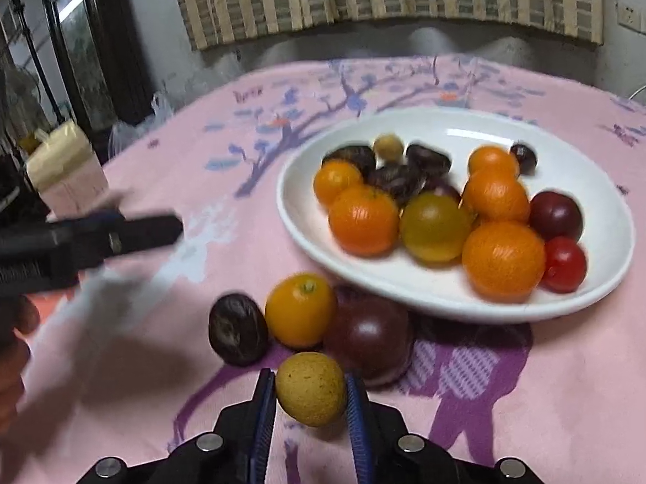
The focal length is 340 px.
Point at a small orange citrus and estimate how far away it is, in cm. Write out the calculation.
Pixel: (301, 310)
Edges: (282, 345), (316, 274)
Size in the image = √((316 − 282)² + (345 − 274)²) = 79 px
Actual size ≈ 3.7 cm
Depth = focal length × actual size / size in the image = 340 × 3.7 / 79 = 15.9 cm
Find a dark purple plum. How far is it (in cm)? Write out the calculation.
Pixel: (373, 340)
Edges: (327, 330), (411, 351)
Size in the image = √((411 − 327)² + (351 − 330)²) = 87 px
Actual size ≈ 3.8 cm
Depth = focal length × actual size / size in the image = 340 × 3.8 / 87 = 14.9 cm
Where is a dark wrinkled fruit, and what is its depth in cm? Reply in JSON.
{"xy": [238, 329], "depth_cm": 16.4}
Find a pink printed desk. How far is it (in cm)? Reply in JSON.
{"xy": [585, 414], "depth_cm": 11.3}
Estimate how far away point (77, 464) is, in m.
0.145
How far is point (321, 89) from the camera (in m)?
0.466
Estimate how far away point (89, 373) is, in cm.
19.1
